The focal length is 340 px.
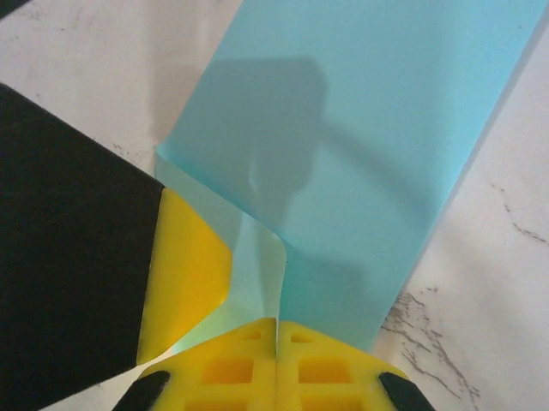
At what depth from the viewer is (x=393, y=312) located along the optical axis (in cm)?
8.7

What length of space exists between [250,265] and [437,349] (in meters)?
0.055

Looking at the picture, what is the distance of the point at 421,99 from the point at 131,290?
3.57 inches

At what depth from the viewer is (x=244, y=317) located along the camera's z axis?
0.336 ft

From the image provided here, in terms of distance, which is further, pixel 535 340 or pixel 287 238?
pixel 287 238

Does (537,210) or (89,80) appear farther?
(89,80)

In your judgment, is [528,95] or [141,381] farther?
[528,95]

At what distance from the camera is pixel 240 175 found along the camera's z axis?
0.375ft

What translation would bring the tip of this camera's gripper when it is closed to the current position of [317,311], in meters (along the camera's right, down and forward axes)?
(0.012, -0.007, 0.001)

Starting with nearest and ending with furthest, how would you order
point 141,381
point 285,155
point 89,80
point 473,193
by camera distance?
point 141,381 → point 473,193 → point 285,155 → point 89,80

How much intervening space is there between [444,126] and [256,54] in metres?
0.071

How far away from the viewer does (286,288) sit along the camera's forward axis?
0.099 m

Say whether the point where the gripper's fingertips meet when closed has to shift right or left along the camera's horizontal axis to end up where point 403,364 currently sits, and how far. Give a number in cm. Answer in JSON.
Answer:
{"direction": "right", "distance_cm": 3.2}

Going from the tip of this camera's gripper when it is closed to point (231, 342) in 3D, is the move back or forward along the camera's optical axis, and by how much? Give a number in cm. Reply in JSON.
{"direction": "back", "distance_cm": 1.7}

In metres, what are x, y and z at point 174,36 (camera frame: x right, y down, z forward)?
(-0.043, -0.074, 0.143)

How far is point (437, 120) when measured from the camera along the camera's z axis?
9.4 centimetres

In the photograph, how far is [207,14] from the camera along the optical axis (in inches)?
5.47

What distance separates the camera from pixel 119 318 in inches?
2.46

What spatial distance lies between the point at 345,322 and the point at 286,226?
1.28 inches

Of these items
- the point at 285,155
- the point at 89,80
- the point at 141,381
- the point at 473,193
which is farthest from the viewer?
the point at 89,80

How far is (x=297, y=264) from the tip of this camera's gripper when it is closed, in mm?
22

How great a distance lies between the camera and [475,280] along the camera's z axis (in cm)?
8.2

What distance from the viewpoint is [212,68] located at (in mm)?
131

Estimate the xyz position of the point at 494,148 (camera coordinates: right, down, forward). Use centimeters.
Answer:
(5.7, -1.6, 8.7)

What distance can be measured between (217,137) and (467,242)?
0.086 metres

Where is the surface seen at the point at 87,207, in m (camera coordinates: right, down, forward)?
(-0.033, 0.000, 0.060)

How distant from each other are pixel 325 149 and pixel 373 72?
0.029 m
